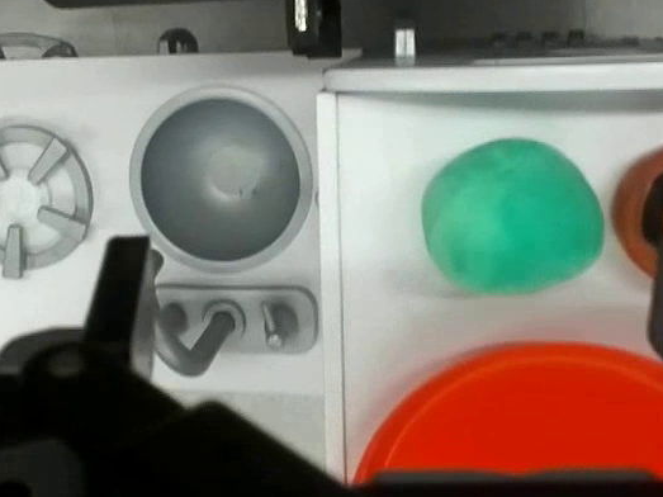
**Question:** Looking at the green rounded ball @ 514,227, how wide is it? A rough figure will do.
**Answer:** 6 cm

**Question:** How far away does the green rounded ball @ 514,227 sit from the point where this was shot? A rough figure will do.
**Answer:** 34 cm

